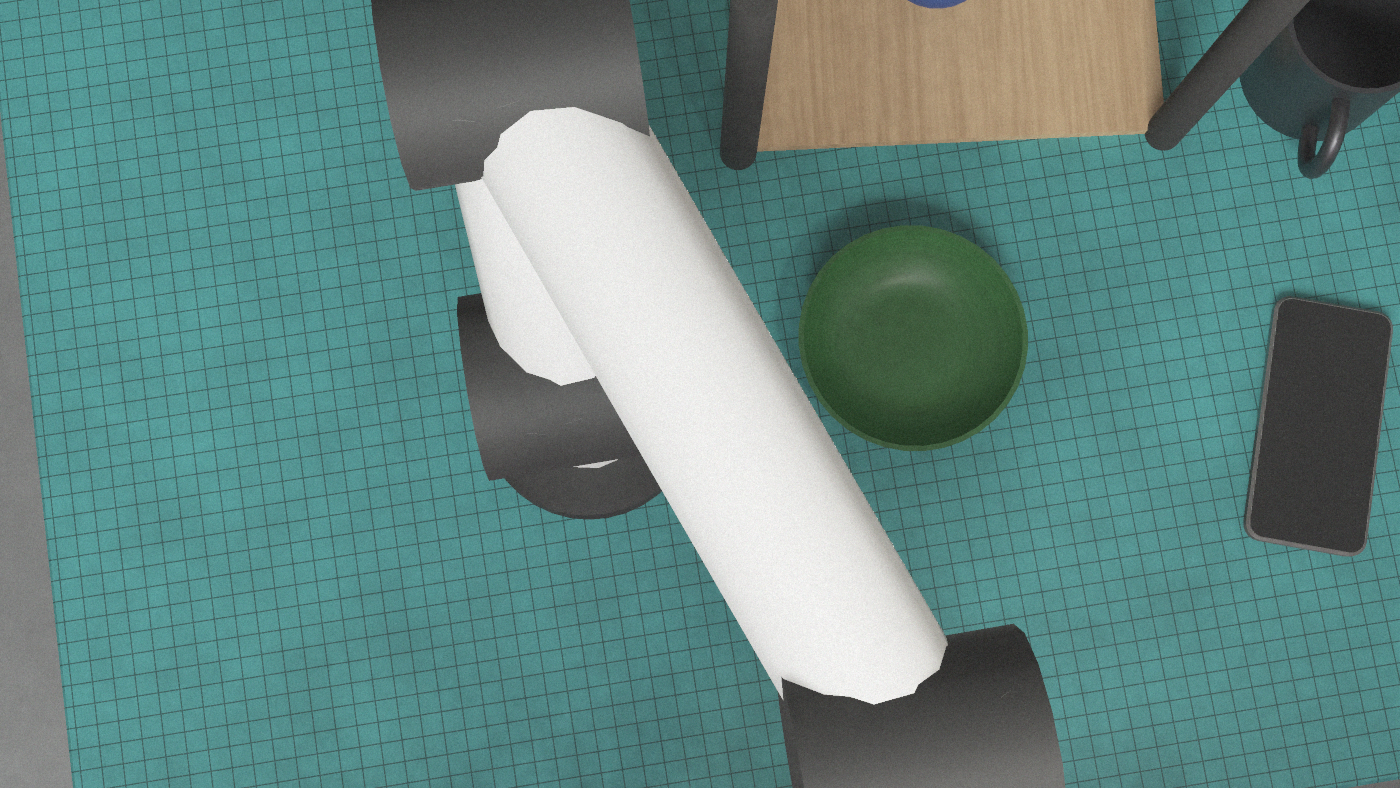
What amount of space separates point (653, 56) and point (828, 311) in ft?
0.610

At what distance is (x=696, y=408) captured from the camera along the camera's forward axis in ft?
2.393

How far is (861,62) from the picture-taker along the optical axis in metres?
1.080

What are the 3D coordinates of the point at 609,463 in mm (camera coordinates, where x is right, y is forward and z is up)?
(-50, 1015, -38)

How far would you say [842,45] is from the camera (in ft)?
3.548

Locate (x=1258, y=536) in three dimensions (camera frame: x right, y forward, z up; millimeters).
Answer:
(314, 1039, -80)

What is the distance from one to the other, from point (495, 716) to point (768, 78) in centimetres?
39.8

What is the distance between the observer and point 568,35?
72.3 cm

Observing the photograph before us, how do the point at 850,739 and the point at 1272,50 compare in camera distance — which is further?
the point at 1272,50

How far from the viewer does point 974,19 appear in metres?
1.085

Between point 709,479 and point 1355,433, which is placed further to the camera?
point 1355,433

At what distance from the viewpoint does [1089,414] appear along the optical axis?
105.7cm

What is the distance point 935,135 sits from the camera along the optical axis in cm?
107.3

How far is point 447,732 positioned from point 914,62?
469 millimetres

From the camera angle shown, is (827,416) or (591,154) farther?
(827,416)

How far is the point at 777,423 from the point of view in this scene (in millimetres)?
734

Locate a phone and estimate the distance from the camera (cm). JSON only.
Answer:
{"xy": [1318, 426], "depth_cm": 104.9}

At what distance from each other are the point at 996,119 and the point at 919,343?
0.460 feet
